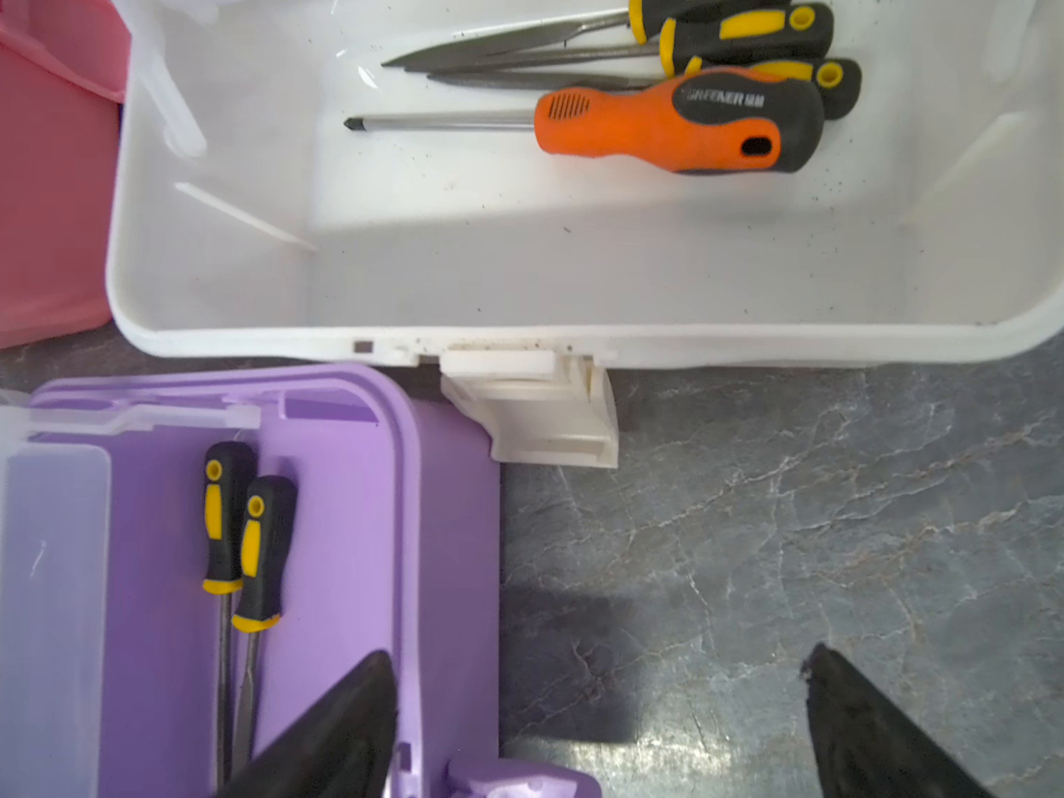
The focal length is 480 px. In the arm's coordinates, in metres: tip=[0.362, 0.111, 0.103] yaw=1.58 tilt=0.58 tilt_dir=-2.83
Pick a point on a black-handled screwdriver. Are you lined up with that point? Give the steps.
Black-handled screwdriver: pixel (272, 496)
Spot straight below the gripper: (645, 576)
Offset right in the picture: about -0.158 m
Offset up in the picture: about 0.026 m
Picture right, in the arm's axes = (cos(yaw), sin(yaw)) = (cos(1.58), sin(1.58)) = (-0.009, 1.000)
Picture up, in the arm's axes = (-sin(yaw), cos(yaw)) = (-1.000, -0.009)
Move = offset right * picture right + offset up * picture up = -0.158 * (-0.009, 1.000) + 0.026 * (-1.000, -0.009) = (-0.025, -0.158) m
Goal = tip + move = (0.362, 0.111) + (-0.025, -0.158) = (0.337, -0.047) m
Distance to move = sqrt((-0.025)^2 + (-0.158)^2) = 0.160 m
Lined up (within 0.02 m)? 0.160 >= 0.02, so no
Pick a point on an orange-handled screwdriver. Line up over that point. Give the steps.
Orange-handled screwdriver: pixel (724, 118)
Spot straight below the gripper: (645, 576)
Offset right in the picture: about 0.029 m
Offset up in the picture: about 0.146 m
Picture right, in the arm's axes = (cos(yaw), sin(yaw)) = (cos(1.58), sin(1.58)) = (-0.009, 1.000)
Picture up, in the arm's axes = (-sin(yaw), cos(yaw)) = (-1.000, -0.009)
Move = offset right * picture right + offset up * picture up = 0.029 * (-0.009, 1.000) + 0.146 * (-1.000, -0.009) = (-0.146, 0.028) m
Goal = tip + move = (0.362, 0.111) + (-0.146, 0.028) = (0.216, 0.139) m
Distance to move = sqrt((-0.146)^2 + 0.028^2) = 0.149 m
Lined up already (within 0.02 m)? 0.149 >= 0.02, so no
